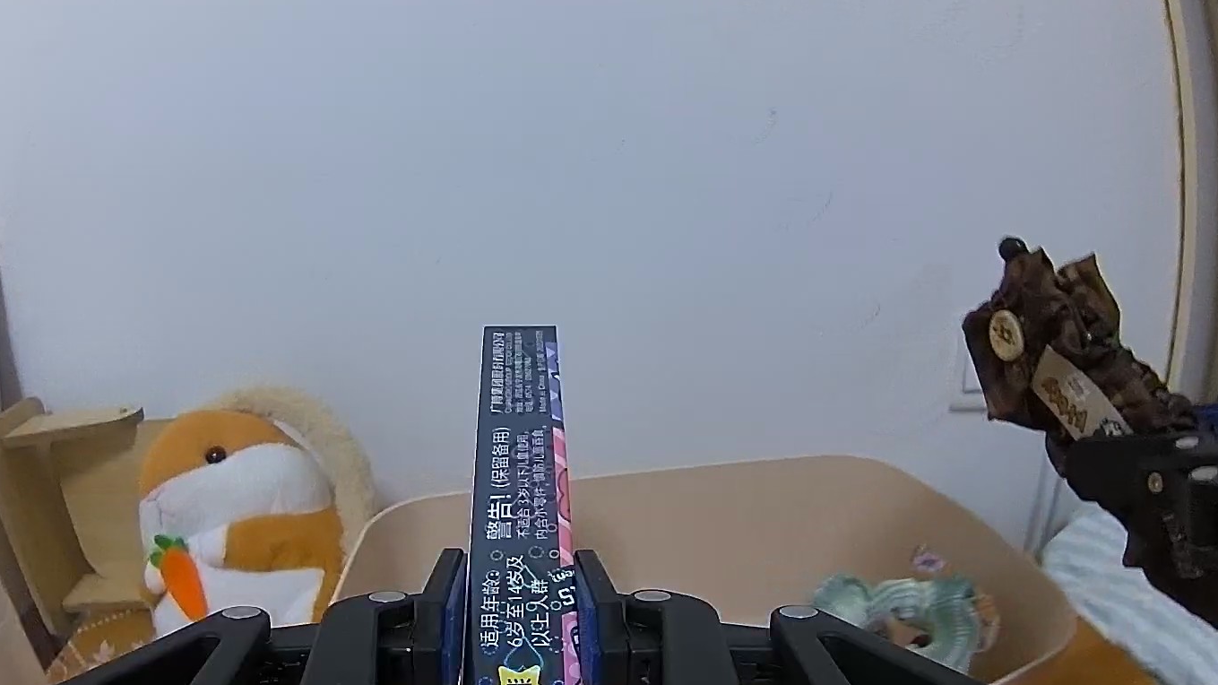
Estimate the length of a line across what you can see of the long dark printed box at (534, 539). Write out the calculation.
Physical span ≈ 2.1 cm
Endpoints: (470, 539), (573, 539)
Span in pixels = 573 − 470 = 103 px
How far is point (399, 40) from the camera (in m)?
0.394
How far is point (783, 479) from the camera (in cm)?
36.1
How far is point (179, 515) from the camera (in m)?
0.310
